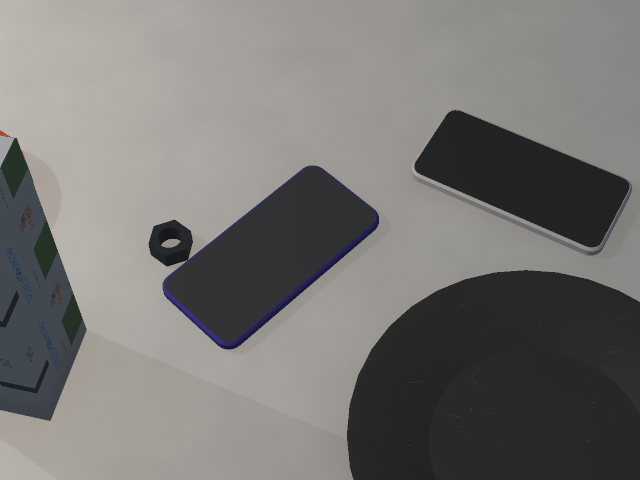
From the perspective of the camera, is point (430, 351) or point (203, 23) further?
point (203, 23)

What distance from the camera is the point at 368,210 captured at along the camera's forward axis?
2.609 feet

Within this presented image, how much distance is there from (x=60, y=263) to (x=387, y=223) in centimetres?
23.0

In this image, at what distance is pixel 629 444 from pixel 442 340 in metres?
0.13

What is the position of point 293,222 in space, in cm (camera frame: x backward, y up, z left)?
(-79.1, 1.2, 1.8)

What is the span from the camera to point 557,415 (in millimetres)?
713

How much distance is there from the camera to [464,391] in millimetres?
723

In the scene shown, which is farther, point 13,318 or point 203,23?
point 203,23

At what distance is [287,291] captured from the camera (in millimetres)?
760

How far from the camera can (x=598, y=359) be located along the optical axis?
73.2 cm

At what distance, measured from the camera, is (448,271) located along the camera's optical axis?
777mm

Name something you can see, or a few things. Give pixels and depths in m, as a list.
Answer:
- phone (522, 181): 0.807 m

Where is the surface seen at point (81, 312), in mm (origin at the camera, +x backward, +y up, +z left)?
(-763, -47, 156)

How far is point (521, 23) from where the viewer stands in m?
0.90

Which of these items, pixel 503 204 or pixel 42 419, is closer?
pixel 42 419

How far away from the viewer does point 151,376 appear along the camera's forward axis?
737mm

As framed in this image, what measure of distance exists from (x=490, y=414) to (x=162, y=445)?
0.20 metres

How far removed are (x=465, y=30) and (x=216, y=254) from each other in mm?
276
